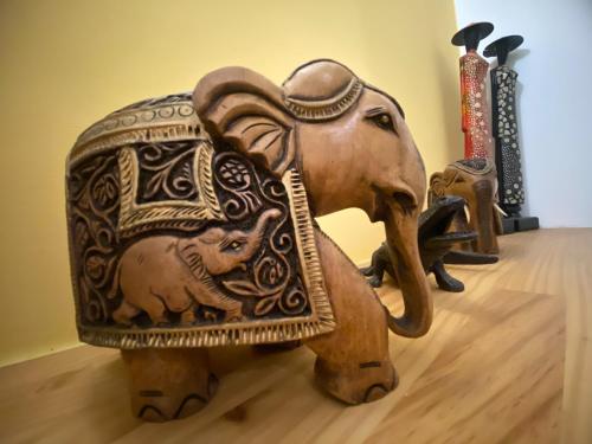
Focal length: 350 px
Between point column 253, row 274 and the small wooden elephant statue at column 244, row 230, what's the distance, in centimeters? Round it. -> about 2 cm
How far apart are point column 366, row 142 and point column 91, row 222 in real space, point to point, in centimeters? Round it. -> about 15 cm
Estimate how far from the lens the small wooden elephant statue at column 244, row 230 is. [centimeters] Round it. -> about 17 cm
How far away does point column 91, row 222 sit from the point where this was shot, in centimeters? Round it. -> about 18 cm
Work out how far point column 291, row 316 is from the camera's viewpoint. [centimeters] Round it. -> about 17 cm
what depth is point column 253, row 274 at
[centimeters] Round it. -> about 17 cm
